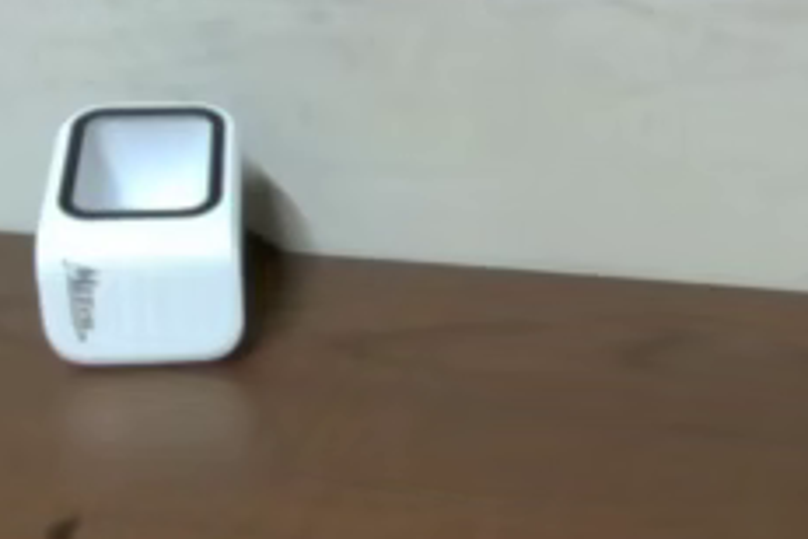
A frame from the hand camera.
The photo places the white barcode scanner at a depth of 49 centimeters.
The white barcode scanner is roughly 9 centimeters across.
